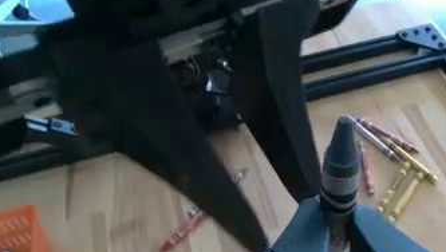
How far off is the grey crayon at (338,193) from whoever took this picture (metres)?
0.090 metres
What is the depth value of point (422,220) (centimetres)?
45.9 centimetres
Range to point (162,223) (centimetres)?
51.6 centimetres
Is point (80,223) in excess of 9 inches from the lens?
Yes
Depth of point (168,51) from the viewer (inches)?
6.4 inches
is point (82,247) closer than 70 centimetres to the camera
Yes
